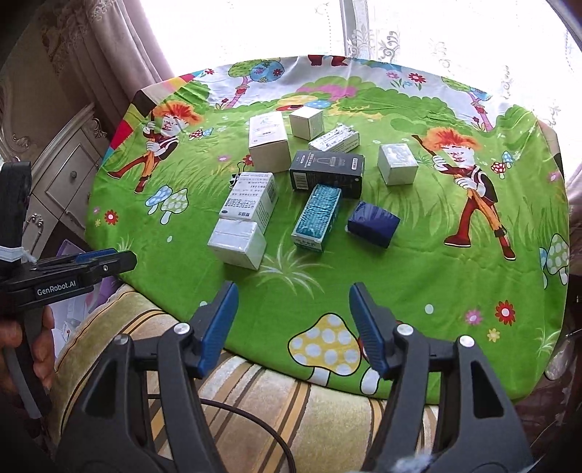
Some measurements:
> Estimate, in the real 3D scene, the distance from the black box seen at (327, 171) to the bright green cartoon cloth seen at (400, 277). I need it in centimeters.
13.5cm
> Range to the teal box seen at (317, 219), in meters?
0.220m
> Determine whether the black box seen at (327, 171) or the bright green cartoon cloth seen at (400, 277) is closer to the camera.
the bright green cartoon cloth
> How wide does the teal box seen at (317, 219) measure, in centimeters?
3.4cm
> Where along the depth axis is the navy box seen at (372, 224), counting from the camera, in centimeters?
21.2cm
